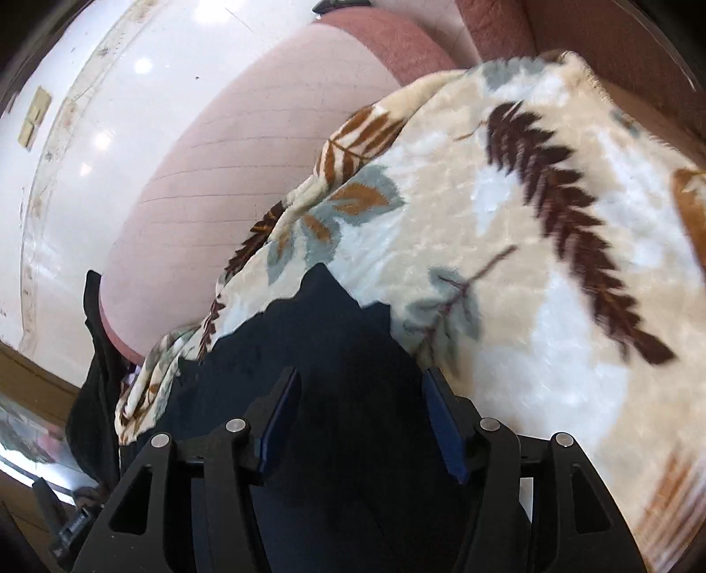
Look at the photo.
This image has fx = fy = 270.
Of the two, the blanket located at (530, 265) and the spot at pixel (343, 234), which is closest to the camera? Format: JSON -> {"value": "blanket located at (530, 265)"}
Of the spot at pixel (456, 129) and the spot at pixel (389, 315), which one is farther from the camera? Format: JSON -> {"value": "spot at pixel (456, 129)"}
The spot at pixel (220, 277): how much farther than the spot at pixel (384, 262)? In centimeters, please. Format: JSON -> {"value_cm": 16}
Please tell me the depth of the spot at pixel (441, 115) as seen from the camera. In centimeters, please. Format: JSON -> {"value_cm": 19}
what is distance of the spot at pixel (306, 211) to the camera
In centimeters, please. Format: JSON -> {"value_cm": 27}
